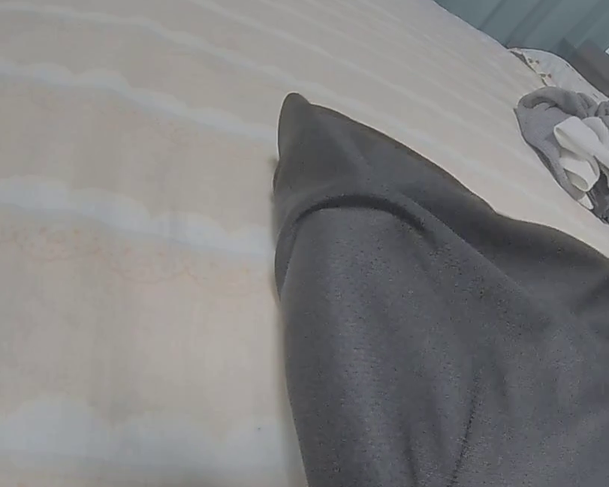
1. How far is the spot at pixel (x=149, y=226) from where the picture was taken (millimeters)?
141 millimeters
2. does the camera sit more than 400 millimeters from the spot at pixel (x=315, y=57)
No
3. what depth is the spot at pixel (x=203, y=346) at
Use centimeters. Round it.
12 centimeters
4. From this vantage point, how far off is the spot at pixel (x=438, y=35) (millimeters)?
661 millimeters
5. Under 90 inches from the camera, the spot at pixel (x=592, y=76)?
Yes
